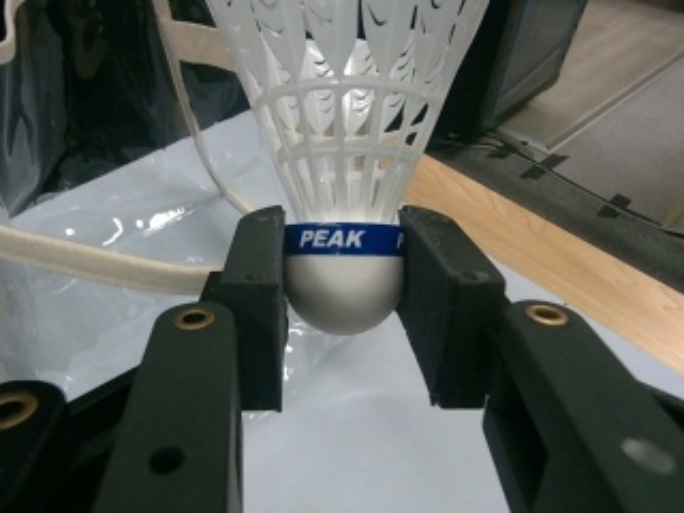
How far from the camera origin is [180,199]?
1.424 ft

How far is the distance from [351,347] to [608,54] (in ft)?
8.494

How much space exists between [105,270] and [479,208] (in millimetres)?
414

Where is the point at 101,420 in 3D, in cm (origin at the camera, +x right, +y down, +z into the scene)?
(-3.6, 2.4, 6.7)

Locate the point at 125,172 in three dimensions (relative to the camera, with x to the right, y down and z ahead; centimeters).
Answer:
(-22.5, -8.8, 46.5)

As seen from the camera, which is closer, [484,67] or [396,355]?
[396,355]

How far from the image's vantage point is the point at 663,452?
0.052 m

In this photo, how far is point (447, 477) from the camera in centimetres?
28.4

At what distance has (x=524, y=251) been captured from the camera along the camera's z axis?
1.451 feet

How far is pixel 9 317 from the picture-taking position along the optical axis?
175 mm

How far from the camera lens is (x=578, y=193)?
5.256 feet

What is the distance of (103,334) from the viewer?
0.338 metres

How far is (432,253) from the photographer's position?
0.088 meters

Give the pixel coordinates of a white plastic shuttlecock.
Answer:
(343, 129)

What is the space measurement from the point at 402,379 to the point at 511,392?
261mm

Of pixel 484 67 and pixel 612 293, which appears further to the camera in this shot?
pixel 484 67

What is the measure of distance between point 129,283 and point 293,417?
0.686ft

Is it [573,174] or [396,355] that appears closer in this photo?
[396,355]
